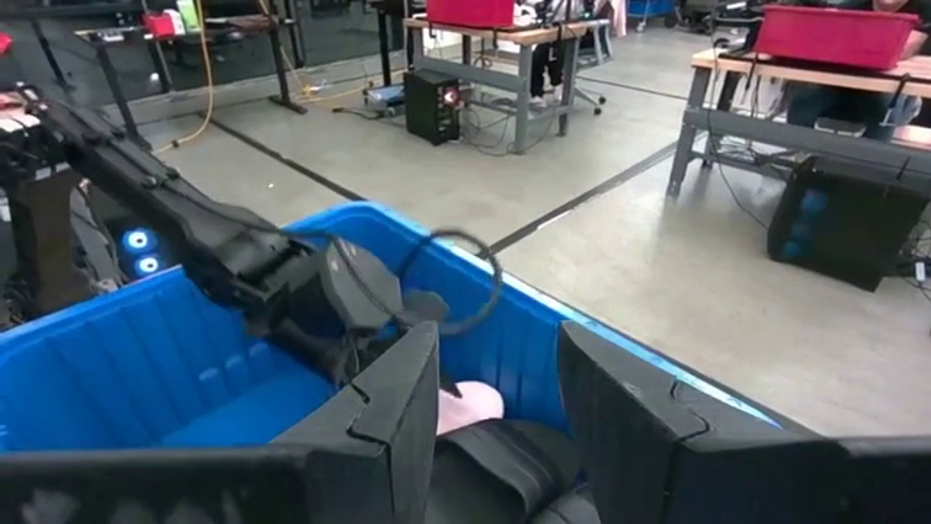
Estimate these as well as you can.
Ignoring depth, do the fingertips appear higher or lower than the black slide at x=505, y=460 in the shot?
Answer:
higher
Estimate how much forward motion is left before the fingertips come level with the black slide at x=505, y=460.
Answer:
0.230 m
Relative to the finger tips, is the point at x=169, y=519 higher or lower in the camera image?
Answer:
lower
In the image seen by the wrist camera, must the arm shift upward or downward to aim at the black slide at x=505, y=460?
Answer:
down
